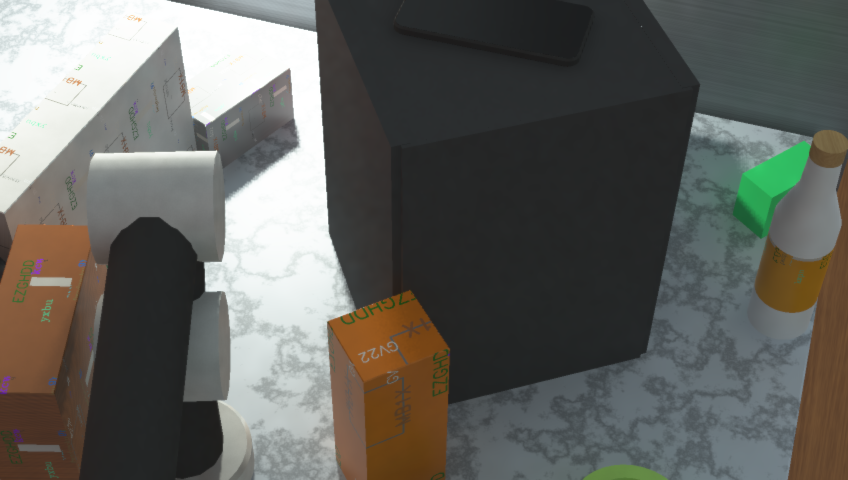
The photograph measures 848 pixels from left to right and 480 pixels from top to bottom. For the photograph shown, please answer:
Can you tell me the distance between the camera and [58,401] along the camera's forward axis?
1025 mm

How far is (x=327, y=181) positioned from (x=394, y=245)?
27.3cm

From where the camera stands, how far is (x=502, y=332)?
3.993 ft

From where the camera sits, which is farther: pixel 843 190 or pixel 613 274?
pixel 843 190

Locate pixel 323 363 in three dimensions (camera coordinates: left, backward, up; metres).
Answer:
(0.095, -1.302, -0.117)

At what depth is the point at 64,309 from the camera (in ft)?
3.51

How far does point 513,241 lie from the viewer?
44.60 inches

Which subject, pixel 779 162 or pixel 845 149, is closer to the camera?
pixel 845 149

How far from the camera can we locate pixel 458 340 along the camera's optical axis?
3.957 feet

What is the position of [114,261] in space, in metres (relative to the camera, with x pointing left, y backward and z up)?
(0.232, -1.035, -0.016)

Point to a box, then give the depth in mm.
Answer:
[389,392], 1070 mm

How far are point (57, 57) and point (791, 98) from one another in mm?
838

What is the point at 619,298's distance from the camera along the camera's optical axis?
1.23m

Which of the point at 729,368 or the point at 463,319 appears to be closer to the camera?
the point at 463,319

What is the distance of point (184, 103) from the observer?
55.10 inches

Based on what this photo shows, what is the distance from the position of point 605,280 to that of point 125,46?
19.96 inches

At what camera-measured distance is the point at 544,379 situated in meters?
1.29

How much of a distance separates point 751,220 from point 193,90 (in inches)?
23.56
